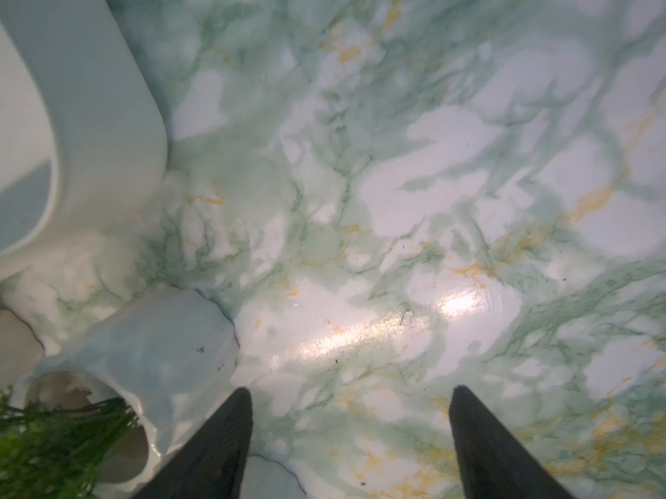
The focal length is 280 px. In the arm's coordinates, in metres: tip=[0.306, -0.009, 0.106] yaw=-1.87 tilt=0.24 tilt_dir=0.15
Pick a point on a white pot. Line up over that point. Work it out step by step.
White pot: at (160, 352)
Where the gripper would land: (360, 286)
Gap right in the image ≈ -0.113 m
Gap up in the image ≈ -0.024 m
Image right, in the arm's axes = (cos(yaw), sin(yaw)) = (cos(-1.87), sin(-1.87)) = (-0.295, -0.956)
Image up, in the arm's axes = (-sin(yaw), cos(yaw)) = (0.956, -0.295)
Move = gap right × image right + gap up × image up = -0.113 × (-0.295, -0.956) + (-0.024) × (0.956, -0.295) = (0.010, 0.115) m
New position = tip + move = (0.306, -0.009) + (0.010, 0.115) = (0.316, 0.106) m
Distance to move = √(0.010² + 0.115²) = 0.115 m
Lined up to begin with (within 0.02 m)? 0.115 ≥ 0.02, so no
